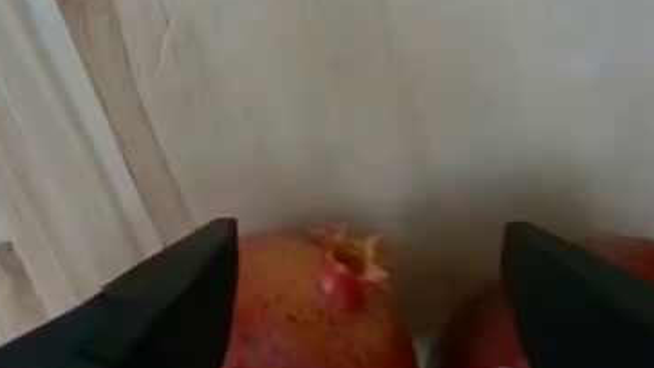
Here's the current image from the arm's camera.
> Let me know the depth of pixel (284, 284). Reply in plain English.
As far as I can tell, pixel (284, 284) is 14.3 centimeters from the camera.
> Let me know the depth of pixel (143, 354). Reply in plain English.
As far as I can tell, pixel (143, 354) is 6.3 centimeters from the camera.
> Let me know the depth of pixel (364, 356). Reply in plain English.
As far as I can tell, pixel (364, 356) is 14.2 centimeters from the camera.
> Let me know the depth of pixel (620, 296). Reply in plain English.
As far as I can tell, pixel (620, 296) is 7.5 centimeters from the camera.
> Let me know the depth of pixel (100, 197). Reply in plain English.
As far as I can tell, pixel (100, 197) is 18.5 centimeters from the camera.
> Let me know the depth of pixel (588, 219). Reply in plain English.
As far as I can tell, pixel (588, 219) is 19.7 centimeters from the camera.
